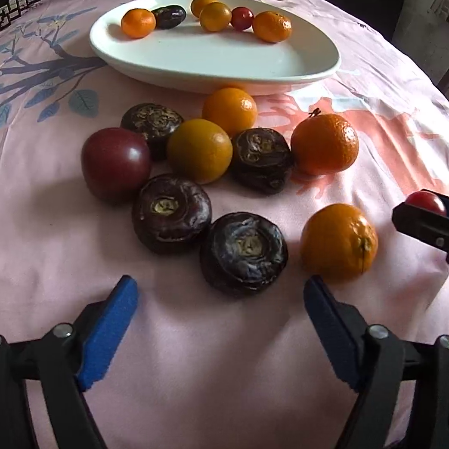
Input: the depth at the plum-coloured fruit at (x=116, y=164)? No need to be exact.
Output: 12 cm
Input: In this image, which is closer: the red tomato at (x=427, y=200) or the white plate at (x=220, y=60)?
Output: the red tomato
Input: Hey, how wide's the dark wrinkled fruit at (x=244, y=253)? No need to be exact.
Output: 4 cm
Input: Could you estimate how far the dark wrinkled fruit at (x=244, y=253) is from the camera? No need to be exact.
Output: 11 cm
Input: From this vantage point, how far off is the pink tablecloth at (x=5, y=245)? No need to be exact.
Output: 12 cm
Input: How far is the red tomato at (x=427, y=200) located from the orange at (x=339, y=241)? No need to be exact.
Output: 8 cm
